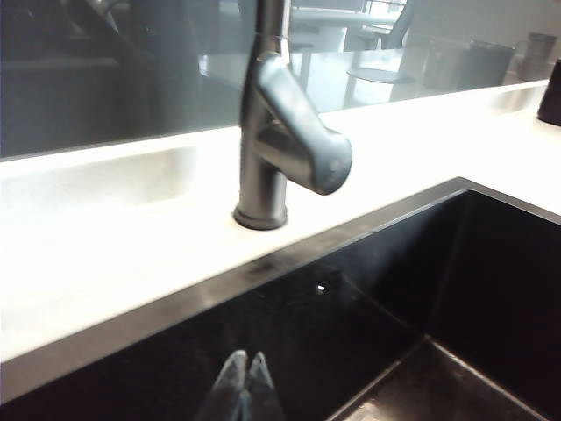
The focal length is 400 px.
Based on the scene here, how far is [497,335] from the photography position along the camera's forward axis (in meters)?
0.436

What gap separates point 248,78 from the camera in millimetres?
280

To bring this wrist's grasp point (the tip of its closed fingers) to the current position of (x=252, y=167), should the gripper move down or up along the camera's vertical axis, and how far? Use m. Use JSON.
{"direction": "up", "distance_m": 0.071}

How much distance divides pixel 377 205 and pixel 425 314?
17.1 cm

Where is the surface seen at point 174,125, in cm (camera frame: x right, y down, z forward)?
(-9.7, -7.4, 34.2)

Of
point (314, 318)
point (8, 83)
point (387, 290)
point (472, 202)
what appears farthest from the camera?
point (472, 202)

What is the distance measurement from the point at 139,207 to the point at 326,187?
0.163 meters

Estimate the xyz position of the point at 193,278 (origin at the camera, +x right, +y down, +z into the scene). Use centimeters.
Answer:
(-6.3, 4.4, 26.4)

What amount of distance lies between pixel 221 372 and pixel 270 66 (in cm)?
18.9

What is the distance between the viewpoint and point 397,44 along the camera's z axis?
491 mm

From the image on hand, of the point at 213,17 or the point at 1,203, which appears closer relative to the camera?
the point at 1,203

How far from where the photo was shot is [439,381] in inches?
17.72

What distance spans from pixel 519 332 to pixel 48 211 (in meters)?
0.451

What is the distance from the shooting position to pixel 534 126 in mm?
725

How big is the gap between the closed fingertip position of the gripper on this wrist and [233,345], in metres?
0.171

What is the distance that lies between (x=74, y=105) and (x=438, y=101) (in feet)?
1.598

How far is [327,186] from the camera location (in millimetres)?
263

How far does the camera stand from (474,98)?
2.156 feet

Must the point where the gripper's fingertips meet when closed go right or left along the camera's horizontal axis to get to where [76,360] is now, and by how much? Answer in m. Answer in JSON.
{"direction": "left", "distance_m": 0.092}

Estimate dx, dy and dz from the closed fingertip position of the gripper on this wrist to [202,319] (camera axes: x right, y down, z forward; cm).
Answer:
(-4.1, 2.5, 13.6)

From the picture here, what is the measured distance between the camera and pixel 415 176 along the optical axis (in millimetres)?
472

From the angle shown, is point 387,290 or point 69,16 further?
point 387,290

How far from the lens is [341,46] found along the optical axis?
43.0cm

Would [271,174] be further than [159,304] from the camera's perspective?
Yes

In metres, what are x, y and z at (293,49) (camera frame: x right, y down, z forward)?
(0.005, -0.160, 0.393)

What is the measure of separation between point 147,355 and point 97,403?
31 millimetres

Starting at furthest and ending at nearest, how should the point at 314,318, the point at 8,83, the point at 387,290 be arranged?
the point at 387,290 > the point at 314,318 > the point at 8,83
